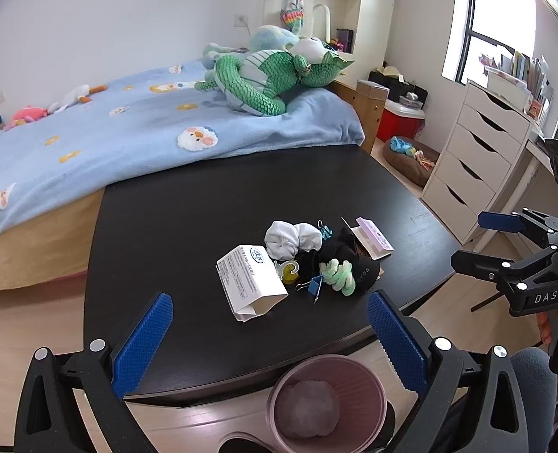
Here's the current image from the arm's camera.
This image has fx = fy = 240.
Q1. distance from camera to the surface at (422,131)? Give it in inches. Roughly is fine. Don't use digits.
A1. fifty-seven inches

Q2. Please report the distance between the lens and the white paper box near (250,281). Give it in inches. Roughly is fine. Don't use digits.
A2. nine inches

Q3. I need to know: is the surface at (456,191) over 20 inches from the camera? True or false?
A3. true

